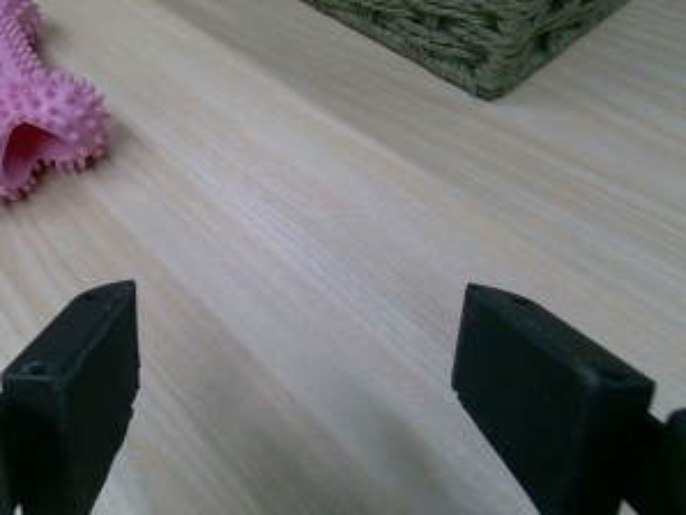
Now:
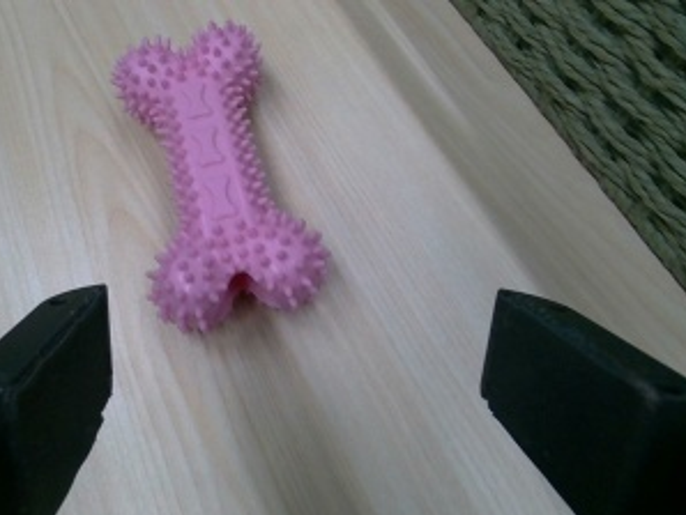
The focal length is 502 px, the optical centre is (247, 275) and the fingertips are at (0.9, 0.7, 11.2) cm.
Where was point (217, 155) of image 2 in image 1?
out of view
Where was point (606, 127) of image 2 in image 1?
out of view
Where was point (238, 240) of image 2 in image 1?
[11, 97]
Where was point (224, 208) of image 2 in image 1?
out of view
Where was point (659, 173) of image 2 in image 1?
out of view
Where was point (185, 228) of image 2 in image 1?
out of view
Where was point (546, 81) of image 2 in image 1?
out of view
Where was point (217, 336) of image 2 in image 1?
[26, 209]
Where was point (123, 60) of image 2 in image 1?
out of view
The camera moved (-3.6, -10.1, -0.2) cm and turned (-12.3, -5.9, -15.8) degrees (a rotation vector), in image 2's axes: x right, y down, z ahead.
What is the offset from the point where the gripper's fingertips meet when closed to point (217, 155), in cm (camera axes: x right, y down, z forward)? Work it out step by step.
Match in image 1: out of view, so can't triangulate
Depth ~ 17.0 cm
Right of the camera = (x - centre x) * depth / focal length = (217 - 247) * 17.0 / 502 = -1.0 cm
Down from the camera = (y - centre y) * depth / focal length = (155 - 275) * 17.0 / 502 = -4.1 cm
Offset = (right, down, depth) - fingertips = (-1.0, -4.1, 17.0) - (0.9, 0.7, 11.2) = (-1.9, -4.8, 5.8) cm
Is that point where the fingertips would close? no
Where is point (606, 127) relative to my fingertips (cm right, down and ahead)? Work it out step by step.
Match in image 1: out of view, so can't triangulate
Depth ~ 17.1 cm
Right of the camera ~ 12.4 cm
Down from the camera ~ -5.1 cm
Offset = (right, down, depth) - fingertips = (12.4, -5.1, 17.1) - (0.9, 0.7, 11.2) = (11.5, -5.8, 5.9) cm
Is that point where the fingertips would close? no
